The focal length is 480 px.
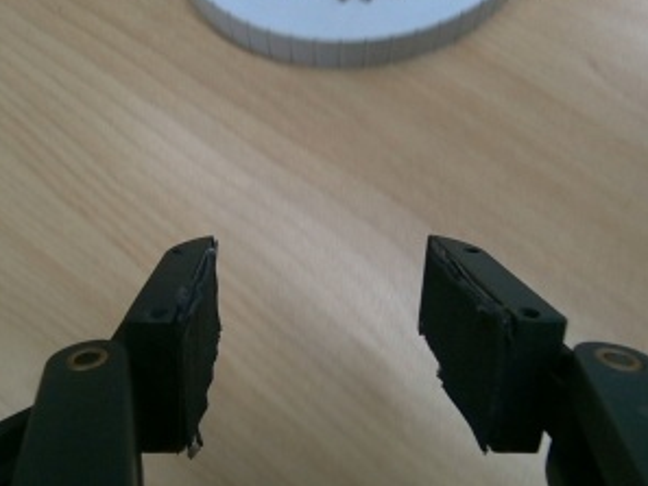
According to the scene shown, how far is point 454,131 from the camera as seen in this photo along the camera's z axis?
0.628ft

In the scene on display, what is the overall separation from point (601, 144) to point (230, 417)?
0.555ft

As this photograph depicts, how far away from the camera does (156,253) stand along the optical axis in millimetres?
177

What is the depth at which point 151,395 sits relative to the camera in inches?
2.78

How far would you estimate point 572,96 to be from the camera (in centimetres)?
19.6

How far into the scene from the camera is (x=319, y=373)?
6.36 inches

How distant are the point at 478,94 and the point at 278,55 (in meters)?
0.085

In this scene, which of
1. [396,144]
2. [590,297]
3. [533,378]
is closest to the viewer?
[533,378]

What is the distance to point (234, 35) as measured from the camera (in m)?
0.206

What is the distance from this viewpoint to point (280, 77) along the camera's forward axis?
20.2 centimetres

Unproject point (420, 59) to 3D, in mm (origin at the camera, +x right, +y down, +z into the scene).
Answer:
(40, -77, 203)

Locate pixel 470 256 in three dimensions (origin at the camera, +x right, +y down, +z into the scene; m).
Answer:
(0.028, 0.003, 0.093)

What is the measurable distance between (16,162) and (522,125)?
0.686ft

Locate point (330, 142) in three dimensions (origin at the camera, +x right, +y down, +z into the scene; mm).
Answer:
(2, -40, 191)

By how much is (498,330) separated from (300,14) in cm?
16.7

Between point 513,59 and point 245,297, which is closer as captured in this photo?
point 245,297

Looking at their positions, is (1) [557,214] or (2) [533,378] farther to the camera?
(1) [557,214]

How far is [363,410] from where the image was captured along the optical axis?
0.158 meters

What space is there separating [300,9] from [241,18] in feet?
0.081

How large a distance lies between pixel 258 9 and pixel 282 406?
159mm

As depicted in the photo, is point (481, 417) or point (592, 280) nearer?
point (481, 417)

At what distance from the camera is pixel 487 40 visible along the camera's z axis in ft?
0.676

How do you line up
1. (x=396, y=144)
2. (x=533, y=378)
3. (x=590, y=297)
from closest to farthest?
(x=533, y=378)
(x=590, y=297)
(x=396, y=144)
